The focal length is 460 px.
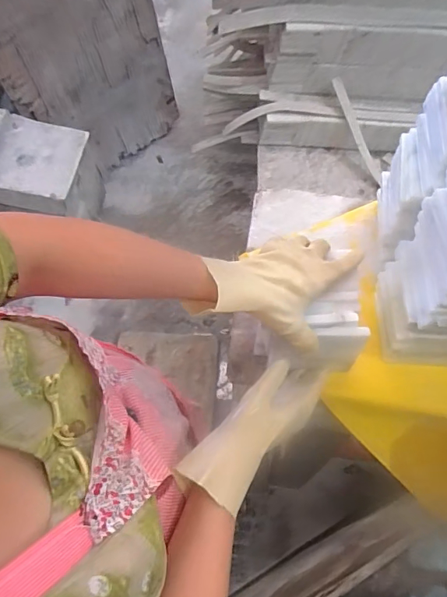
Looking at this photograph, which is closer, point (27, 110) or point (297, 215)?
point (297, 215)

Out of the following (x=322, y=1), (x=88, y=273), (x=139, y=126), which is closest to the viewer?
(x=88, y=273)

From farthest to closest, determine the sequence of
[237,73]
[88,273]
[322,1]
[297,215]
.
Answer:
[237,73] > [322,1] > [297,215] > [88,273]

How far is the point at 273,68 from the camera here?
1.38 m

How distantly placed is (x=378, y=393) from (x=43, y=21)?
136.2 centimetres

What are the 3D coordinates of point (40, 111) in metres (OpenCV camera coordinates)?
(-0.571, -0.581, 1.455)

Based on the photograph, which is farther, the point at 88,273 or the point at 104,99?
the point at 104,99

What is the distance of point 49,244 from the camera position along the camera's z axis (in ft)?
1.13

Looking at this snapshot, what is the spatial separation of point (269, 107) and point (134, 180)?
62.7cm

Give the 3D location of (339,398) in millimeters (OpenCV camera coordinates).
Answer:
(142, 122, 554)

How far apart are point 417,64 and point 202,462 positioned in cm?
131.2

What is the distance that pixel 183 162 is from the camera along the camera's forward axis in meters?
1.79

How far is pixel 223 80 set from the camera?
1.47 m

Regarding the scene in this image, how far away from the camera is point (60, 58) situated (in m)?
1.40

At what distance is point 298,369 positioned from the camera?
0.54m

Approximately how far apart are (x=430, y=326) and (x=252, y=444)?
0.21 m

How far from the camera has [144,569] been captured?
257 mm

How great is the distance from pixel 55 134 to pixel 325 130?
0.81 meters

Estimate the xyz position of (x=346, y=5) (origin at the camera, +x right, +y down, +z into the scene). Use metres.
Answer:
(0.339, -0.807, 1.280)

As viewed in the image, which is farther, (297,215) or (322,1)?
(322,1)

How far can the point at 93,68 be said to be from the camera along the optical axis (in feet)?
4.82

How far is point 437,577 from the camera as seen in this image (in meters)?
1.12

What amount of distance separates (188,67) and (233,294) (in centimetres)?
193.0
